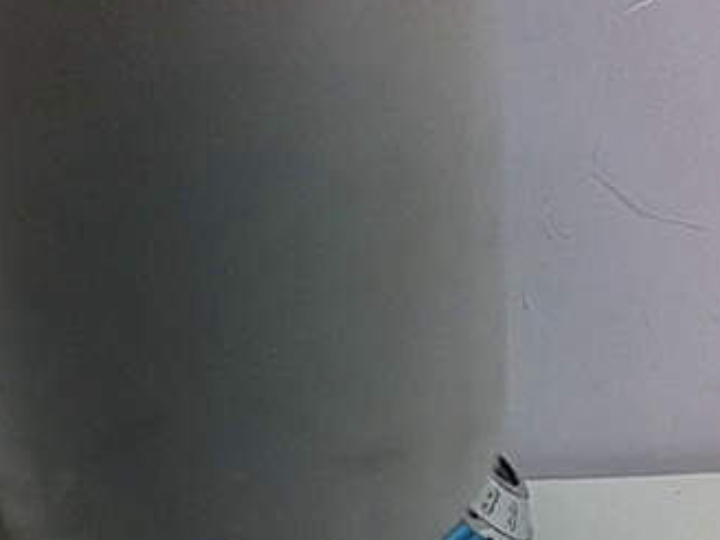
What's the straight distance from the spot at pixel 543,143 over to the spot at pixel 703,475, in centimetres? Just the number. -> 37.5
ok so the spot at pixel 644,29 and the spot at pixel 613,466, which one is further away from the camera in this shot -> spot at pixel 613,466
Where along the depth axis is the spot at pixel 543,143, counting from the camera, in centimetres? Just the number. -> 65.2
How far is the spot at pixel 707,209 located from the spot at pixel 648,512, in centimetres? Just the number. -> 28.9
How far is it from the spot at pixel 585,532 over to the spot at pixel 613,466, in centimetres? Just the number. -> 12.2
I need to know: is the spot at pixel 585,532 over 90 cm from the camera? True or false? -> false
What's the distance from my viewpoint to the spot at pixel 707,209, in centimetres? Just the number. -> 64.9
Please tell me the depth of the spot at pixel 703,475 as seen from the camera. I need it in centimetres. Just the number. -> 70.2
